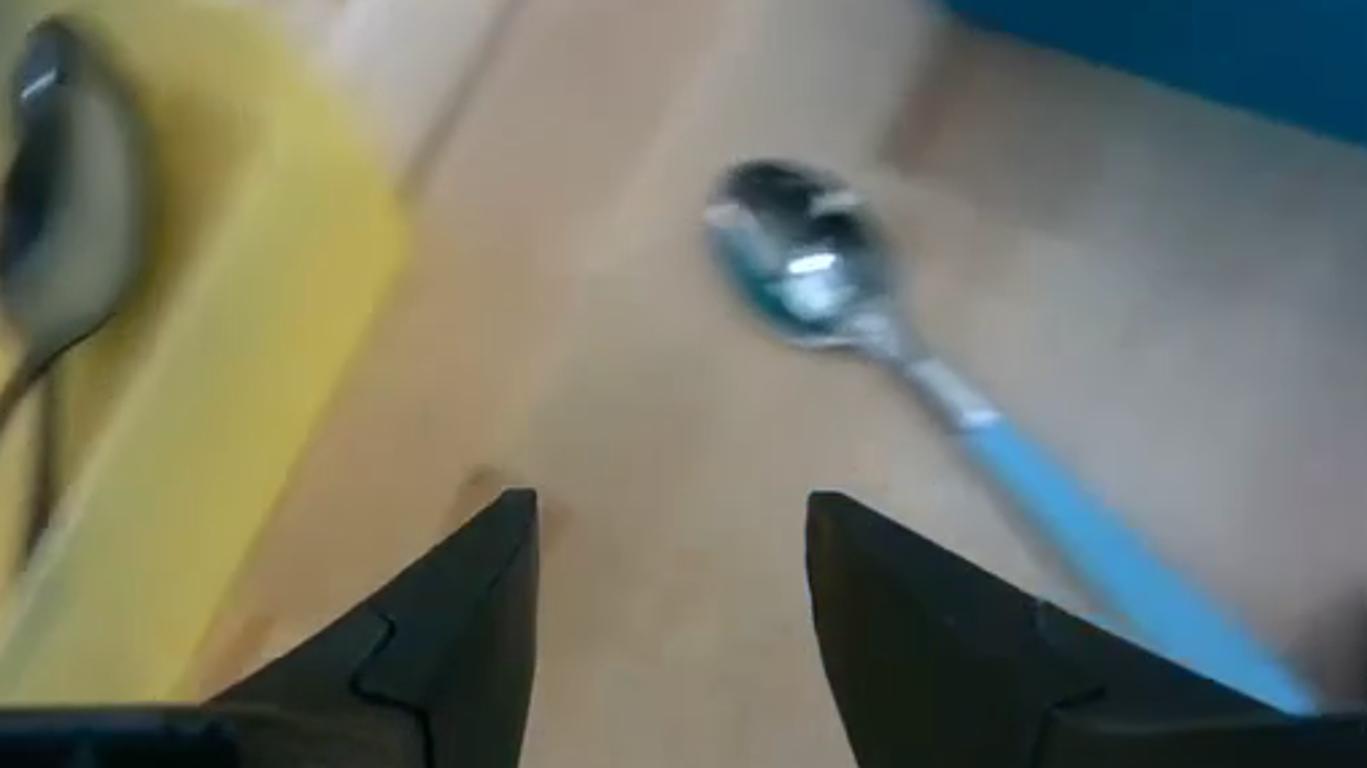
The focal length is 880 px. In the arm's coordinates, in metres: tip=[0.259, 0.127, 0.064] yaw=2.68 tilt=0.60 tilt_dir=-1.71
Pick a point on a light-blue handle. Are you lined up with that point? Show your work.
Light-blue handle: at (1171, 613)
Where the gripper would land if lowered straight down: (723, 543)
Gap right in the image: about 0.079 m
Gap up in the image: about -0.012 m
Image right, in the arm's axes = (cos(yaw), sin(yaw)) = (cos(2.68), sin(2.68)) = (-0.895, 0.445)
Image up, in the arm's axes = (-sin(yaw), cos(yaw)) = (-0.445, -0.895)
Move = gap right * image right + gap up * image up = 0.079 * (-0.895, 0.445) + (-0.012) * (-0.445, -0.895) = (-0.065, 0.046) m
New position = tip + move = (0.259, 0.127) + (-0.065, 0.046) = (0.194, 0.173) m
Length of the move = sqrt((-0.065)^2 + 0.046^2) = 0.080 m
Lined up (within 0.02 m)? 0.080 >= 0.02, so no
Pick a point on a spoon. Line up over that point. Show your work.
Spoon: at (799, 246)
Where the gripper would land if lowered straight down: (723, 543)
Gap right in the image: about 0.018 m
Gap up in the image: about 0.059 m
Image right, in the arm's axes = (cos(yaw), sin(yaw)) = (cos(2.68), sin(2.68)) = (-0.895, 0.445)
Image up, in the arm's axes = (-sin(yaw), cos(yaw)) = (-0.445, -0.895)
Move = gap right * image right + gap up * image up = 0.018 * (-0.895, 0.445) + 0.059 * (-0.445, -0.895) = (-0.042, -0.045) m
New position = tip + move = (0.259, 0.127) + (-0.042, -0.045) = (0.217, 0.082) m
Length of the move = sqrt((-0.042)^2 + (-0.045)^2) = 0.062 m
Lined up before moving (within 0.02 m)? 0.062 >= 0.02, so no
